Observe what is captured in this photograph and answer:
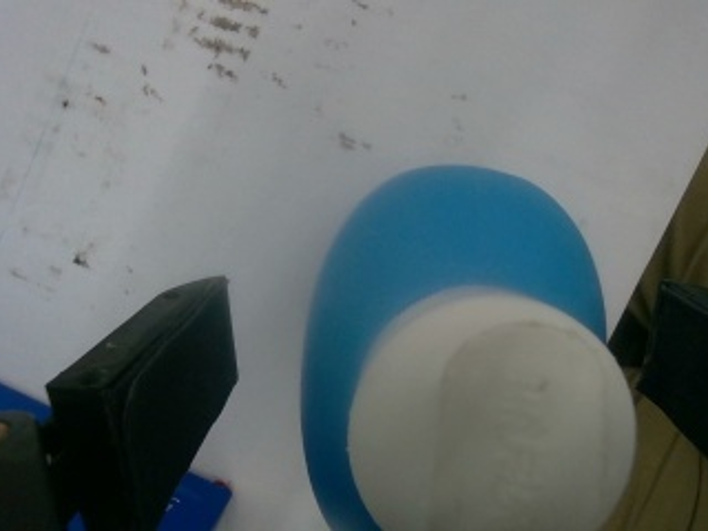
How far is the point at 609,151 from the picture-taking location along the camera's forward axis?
0.750 ft

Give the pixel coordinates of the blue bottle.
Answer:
(439,237)

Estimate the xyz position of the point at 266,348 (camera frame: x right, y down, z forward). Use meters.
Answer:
(-0.044, 0.042, 0.246)

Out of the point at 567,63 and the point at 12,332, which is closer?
the point at 567,63

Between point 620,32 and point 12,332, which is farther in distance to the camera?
point 12,332

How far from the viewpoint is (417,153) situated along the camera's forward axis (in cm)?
23.4

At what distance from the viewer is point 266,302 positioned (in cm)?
24.4

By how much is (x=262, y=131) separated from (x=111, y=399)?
7.63 inches

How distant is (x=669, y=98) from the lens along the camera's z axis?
22.5 cm

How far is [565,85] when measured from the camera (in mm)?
227

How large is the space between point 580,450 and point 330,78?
21.9cm

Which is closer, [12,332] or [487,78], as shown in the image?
[487,78]

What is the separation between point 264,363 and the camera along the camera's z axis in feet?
0.809

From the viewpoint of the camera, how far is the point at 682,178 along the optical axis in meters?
0.227

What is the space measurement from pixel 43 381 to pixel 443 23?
0.878ft

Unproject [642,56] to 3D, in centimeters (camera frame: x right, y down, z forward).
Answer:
(14.2, -10.3, 22.4)

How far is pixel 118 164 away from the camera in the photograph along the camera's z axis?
24.3 centimetres

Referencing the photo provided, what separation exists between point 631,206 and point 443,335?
22.2 cm
